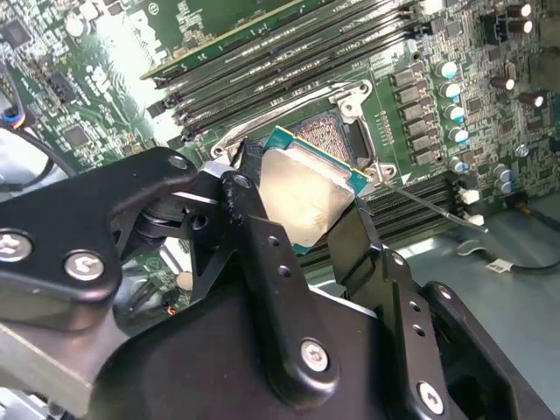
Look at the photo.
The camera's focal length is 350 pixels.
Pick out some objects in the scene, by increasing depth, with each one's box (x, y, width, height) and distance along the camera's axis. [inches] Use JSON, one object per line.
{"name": "green RAM module", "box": [142, 0, 190, 81], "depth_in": 6.4}
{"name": "green motherboard", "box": [0, 0, 558, 215], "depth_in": 7.8}

